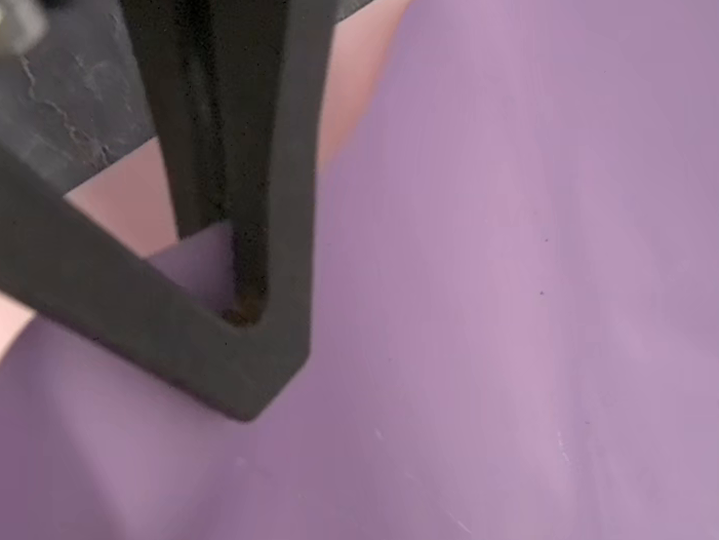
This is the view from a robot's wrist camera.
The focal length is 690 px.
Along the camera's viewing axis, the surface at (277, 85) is 7.8 cm out.
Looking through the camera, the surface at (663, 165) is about 32.7 cm away.
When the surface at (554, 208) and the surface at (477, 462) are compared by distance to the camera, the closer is the surface at (477, 462).
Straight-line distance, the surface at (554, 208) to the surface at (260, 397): 20.2 cm.
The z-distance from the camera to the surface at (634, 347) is 28.3 cm.
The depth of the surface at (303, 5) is 7.4 cm.
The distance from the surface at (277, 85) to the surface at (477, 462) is 17.5 cm.
